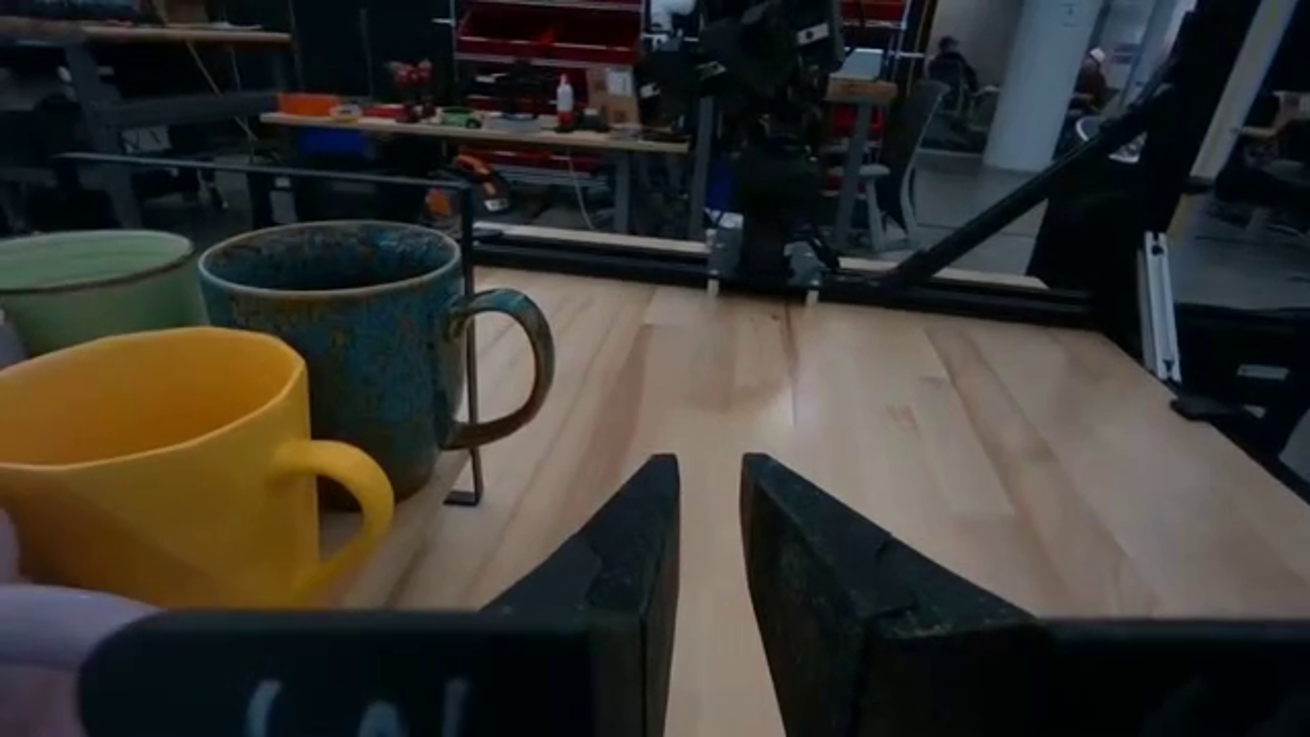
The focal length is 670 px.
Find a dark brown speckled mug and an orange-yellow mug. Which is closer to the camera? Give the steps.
Dark brown speckled mug: pixel (336, 336), depth ≈ 24.4 cm
Orange-yellow mug: pixel (166, 461), depth ≈ 17.4 cm
Depths: 17.4 < 24.4
Answer: orange-yellow mug
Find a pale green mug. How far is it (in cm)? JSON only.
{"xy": [93, 277], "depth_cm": 28.2}
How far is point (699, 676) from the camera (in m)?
0.288
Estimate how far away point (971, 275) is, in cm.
75.7
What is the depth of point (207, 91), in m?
3.217
